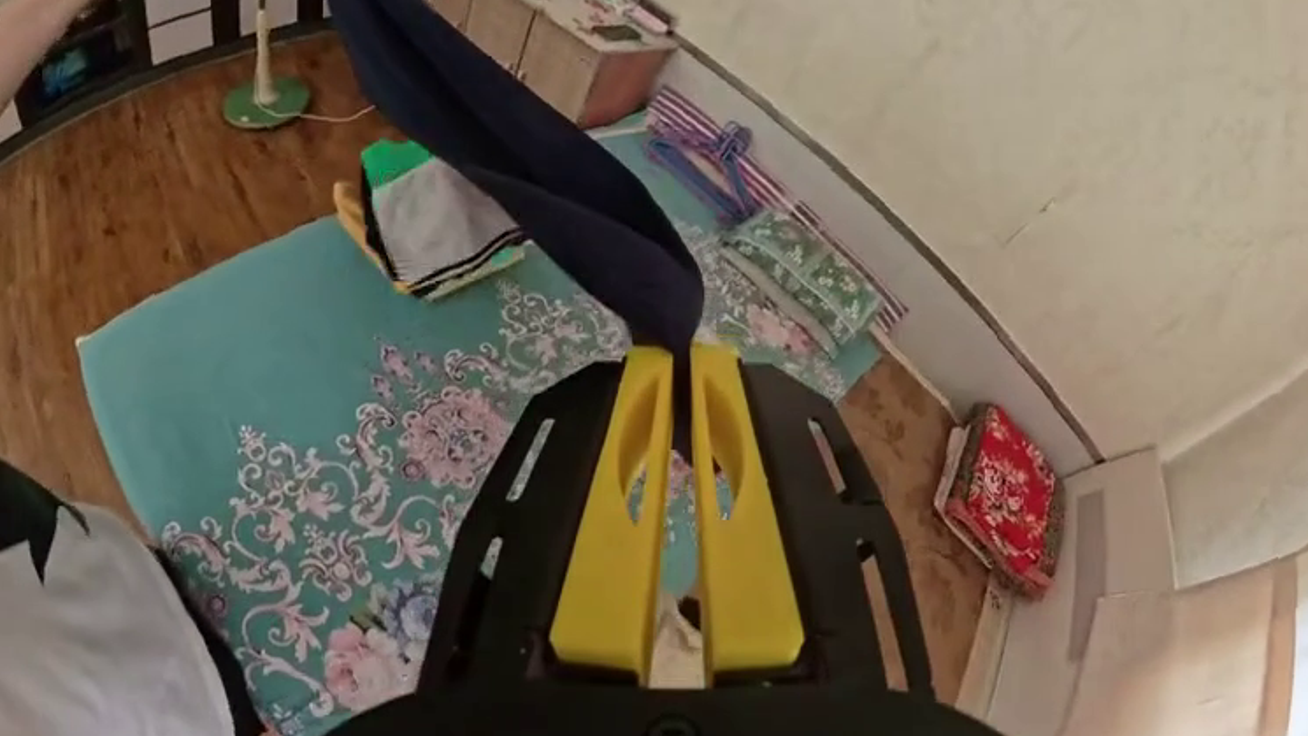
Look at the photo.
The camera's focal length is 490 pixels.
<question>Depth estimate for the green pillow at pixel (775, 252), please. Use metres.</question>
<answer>1.505</answer>
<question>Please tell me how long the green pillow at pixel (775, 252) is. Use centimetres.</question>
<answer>50.6</answer>
